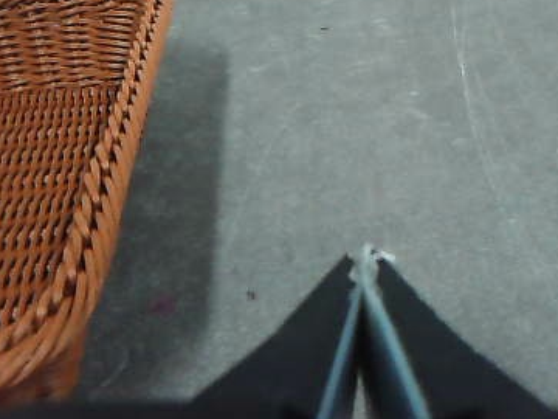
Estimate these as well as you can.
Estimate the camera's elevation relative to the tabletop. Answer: approx. 21.2 cm
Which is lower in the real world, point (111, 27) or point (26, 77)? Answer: point (26, 77)
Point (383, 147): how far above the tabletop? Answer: approx. 0.0 cm
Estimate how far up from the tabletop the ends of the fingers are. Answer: approx. 11.5 cm
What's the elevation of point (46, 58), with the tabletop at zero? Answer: approx. 3.0 cm
